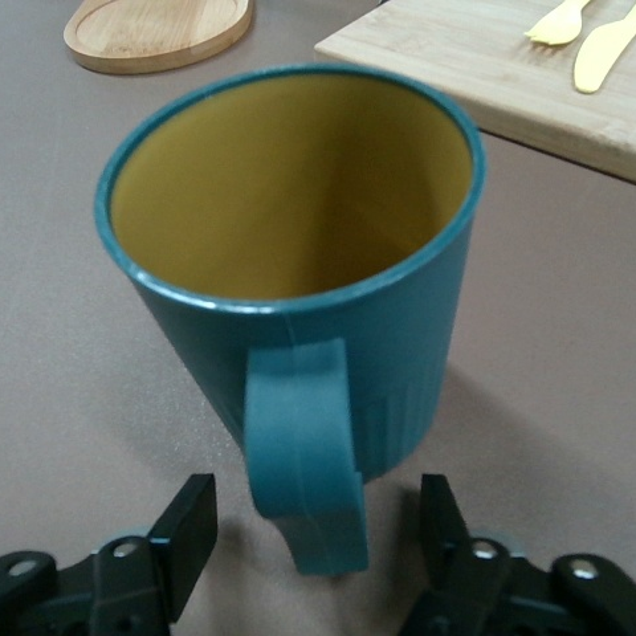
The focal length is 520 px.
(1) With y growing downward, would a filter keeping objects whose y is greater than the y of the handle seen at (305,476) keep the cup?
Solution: no
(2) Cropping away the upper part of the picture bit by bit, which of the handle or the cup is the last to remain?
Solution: the handle
